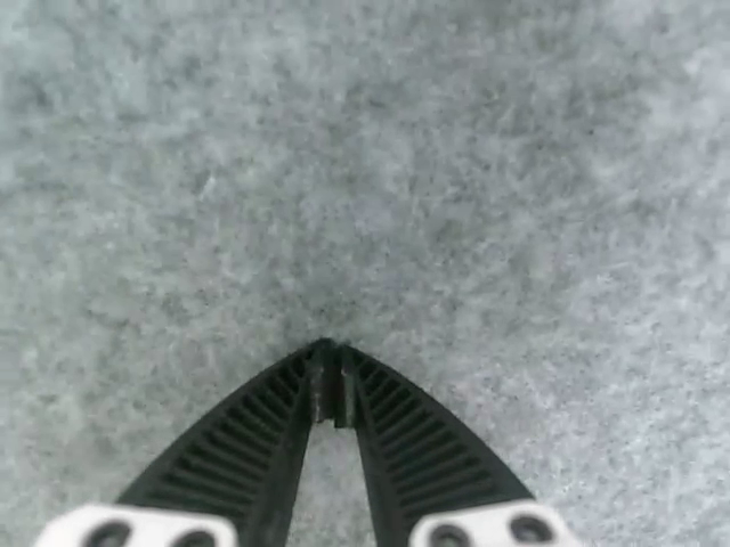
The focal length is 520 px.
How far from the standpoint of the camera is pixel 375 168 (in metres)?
0.122

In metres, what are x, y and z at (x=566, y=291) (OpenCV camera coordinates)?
(0.053, 0.006, 0.133)

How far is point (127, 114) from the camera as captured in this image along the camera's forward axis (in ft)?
0.380

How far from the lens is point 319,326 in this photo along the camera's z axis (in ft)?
0.430

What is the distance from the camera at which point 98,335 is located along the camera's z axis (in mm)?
128

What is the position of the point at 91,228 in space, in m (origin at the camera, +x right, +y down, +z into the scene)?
(-0.063, -0.009, 0.121)

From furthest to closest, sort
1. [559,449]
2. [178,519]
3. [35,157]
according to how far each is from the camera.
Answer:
[559,449]
[35,157]
[178,519]

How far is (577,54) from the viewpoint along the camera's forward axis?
118 mm

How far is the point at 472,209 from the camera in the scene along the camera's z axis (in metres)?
0.126

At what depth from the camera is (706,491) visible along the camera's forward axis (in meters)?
0.151

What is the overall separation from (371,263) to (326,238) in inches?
0.50

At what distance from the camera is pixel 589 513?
0.150 m

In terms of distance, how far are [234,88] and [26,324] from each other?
0.076m

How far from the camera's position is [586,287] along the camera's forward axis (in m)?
0.133

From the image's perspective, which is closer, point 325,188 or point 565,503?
point 325,188

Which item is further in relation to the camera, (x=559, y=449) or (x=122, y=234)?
(x=559, y=449)

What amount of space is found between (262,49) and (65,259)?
0.220 ft

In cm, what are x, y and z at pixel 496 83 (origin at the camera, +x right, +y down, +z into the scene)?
(3.1, -4.2, 11.9)

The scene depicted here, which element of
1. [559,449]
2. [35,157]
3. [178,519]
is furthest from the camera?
[559,449]

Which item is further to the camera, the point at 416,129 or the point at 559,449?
the point at 559,449

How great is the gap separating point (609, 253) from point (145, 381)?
0.399ft

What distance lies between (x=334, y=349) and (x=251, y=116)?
0.059 metres

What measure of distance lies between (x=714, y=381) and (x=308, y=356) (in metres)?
0.111
